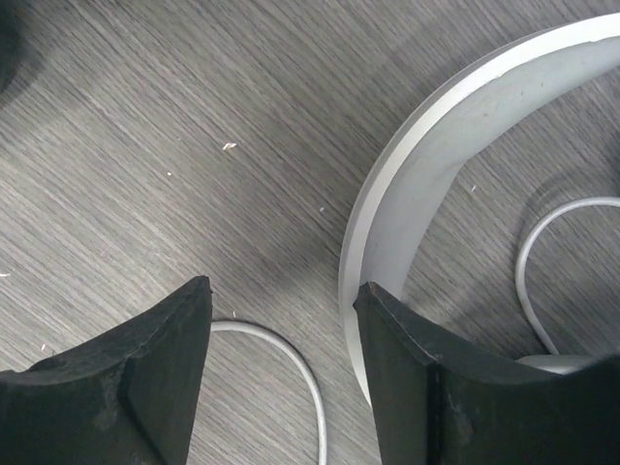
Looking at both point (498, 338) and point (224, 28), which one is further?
point (498, 338)

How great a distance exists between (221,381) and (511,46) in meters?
0.183

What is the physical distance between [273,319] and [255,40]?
0.401ft

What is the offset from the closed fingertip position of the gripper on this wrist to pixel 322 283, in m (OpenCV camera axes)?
(0.015, 0.004, 0.046)

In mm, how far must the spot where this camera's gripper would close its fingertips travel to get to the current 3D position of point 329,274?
50

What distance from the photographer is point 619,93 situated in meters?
0.195

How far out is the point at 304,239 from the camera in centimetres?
19.0

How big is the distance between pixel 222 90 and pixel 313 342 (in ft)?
0.397

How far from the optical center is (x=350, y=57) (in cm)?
17.8

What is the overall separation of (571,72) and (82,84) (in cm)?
19.2

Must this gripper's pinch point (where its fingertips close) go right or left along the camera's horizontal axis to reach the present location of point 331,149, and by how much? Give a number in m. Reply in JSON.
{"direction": "right", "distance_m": 0.019}

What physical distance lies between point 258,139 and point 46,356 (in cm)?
13.9

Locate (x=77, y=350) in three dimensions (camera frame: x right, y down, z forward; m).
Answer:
(-0.047, 0.024, 0.082)

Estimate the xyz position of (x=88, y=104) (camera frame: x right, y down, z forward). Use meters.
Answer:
(-0.091, -0.053, 0.169)

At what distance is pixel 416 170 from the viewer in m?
0.165

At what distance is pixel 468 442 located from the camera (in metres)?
0.061

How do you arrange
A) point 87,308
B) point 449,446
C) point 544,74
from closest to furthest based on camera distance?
point 449,446 → point 544,74 → point 87,308

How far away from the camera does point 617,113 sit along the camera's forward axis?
0.196 metres

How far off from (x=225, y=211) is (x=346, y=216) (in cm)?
5.4

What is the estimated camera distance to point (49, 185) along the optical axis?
17.3cm

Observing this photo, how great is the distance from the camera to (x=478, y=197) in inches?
7.71

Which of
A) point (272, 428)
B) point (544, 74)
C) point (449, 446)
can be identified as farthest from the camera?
point (272, 428)

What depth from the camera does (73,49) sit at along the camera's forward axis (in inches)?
6.46

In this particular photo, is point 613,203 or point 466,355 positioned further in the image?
point 613,203

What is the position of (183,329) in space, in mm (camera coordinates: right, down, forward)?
(-33, 26, 108)

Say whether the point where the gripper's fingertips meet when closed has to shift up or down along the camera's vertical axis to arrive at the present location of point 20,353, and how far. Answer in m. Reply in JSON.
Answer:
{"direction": "down", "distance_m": 0.036}

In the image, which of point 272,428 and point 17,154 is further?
point 272,428
